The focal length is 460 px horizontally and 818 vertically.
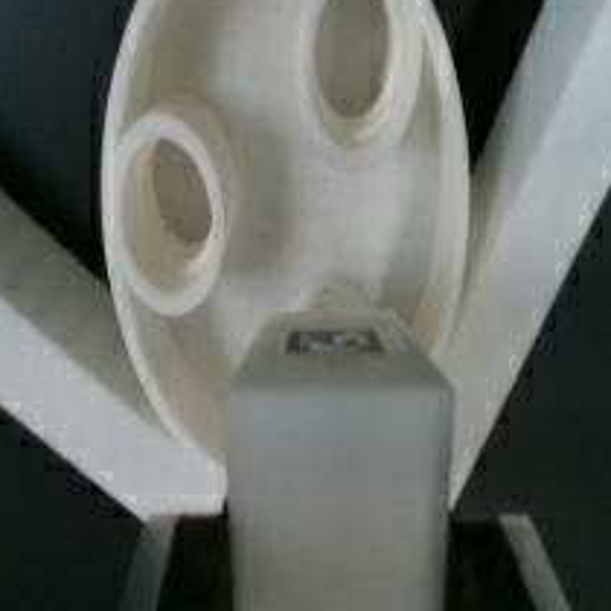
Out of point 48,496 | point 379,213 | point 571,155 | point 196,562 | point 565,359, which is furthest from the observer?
point 48,496

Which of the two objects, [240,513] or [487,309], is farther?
[487,309]

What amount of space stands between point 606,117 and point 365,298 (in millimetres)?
72

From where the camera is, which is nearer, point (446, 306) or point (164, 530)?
point (164, 530)

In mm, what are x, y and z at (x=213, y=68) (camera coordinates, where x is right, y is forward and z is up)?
(-28, 140, 41)

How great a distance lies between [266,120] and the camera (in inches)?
5.62

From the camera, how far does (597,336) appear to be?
16.7cm

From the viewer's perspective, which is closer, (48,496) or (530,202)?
(530,202)

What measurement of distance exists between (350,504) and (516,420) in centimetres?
12.3

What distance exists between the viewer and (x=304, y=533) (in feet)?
0.253

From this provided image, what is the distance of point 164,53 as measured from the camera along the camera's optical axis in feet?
0.451

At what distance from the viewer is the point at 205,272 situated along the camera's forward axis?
133 millimetres

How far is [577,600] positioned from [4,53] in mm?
247

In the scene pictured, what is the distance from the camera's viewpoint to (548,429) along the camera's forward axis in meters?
0.176

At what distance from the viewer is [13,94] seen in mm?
154

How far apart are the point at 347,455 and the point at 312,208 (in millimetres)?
80

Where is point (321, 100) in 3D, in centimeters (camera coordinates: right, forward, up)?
(0.5, 13.6, 3.4)

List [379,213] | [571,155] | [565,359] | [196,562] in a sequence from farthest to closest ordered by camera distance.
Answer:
1. [565,359]
2. [379,213]
3. [571,155]
4. [196,562]

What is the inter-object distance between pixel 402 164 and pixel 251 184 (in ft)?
0.157

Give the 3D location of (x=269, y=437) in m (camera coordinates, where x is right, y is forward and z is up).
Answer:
(-0.006, 0.075, -0.012)

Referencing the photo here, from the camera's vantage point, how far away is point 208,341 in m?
0.154

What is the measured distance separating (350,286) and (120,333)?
7.8cm

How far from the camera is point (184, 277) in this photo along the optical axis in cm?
13.9
